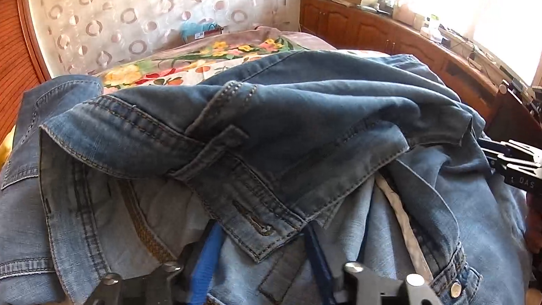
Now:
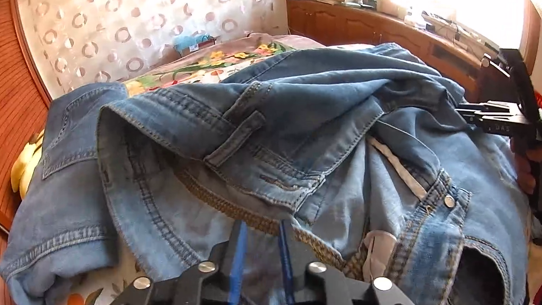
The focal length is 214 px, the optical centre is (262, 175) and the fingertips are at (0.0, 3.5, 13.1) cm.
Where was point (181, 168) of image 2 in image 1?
[132, 199]
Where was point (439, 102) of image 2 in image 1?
[463, 137]
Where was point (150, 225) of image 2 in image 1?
[91, 272]
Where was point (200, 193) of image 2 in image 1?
[147, 239]
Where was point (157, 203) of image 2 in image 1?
[101, 244]
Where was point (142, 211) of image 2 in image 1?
[83, 253]
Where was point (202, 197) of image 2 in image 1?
[148, 244]
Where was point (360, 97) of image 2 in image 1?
[371, 116]
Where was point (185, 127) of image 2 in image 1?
[135, 153]
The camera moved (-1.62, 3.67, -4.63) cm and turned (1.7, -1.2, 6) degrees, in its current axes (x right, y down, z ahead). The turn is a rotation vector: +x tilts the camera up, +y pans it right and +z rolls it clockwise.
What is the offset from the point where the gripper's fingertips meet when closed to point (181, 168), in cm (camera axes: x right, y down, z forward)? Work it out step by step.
Same point in image 1: (132, 199)
Lens distortion: too large to triangulate
Depth ≈ 17.8 cm
Right of the camera ≈ -7.1 cm
Down from the camera ≈ -0.6 cm
From the fingertips = (right, down, depth) - fingertips = (-7.1, -0.6, 17.8) - (0.0, 3.5, 13.1) = (-7.1, -4.1, 4.7) cm
Between the fingers? no
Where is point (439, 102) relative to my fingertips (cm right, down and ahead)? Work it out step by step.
Same point in image 1: (463, 137)
Lens distortion: too large to triangulate
Depth ≈ 19.1 cm
Right of the camera ≈ 22.7 cm
Down from the camera ≈ -9.3 cm
From the fingertips = (right, down, depth) - fingertips = (22.7, -9.3, 19.1) - (0.0, 3.5, 13.1) = (22.7, -12.8, 6.0) cm
Between the fingers? no
